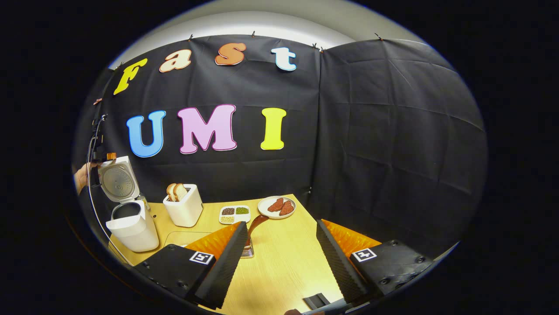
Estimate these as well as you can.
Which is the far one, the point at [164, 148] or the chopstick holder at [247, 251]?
the point at [164, 148]
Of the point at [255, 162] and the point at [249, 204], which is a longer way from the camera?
the point at [255, 162]
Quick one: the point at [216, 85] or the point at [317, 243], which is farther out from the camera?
the point at [216, 85]
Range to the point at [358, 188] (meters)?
0.755 meters
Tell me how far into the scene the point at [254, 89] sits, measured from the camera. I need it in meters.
0.778 meters
